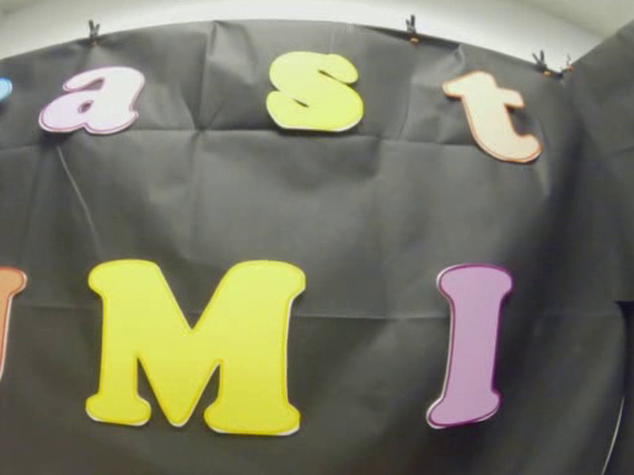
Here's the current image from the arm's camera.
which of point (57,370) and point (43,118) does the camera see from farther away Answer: Point (43,118).
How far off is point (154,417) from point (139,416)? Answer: 2.4 centimeters.
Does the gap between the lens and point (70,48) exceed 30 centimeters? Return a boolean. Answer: True
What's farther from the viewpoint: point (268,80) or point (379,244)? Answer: Point (268,80).
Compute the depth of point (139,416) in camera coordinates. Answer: 49.8 centimeters.
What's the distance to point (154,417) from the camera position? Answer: 50.3 centimeters.
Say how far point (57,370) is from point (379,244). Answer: 58.5 centimeters.
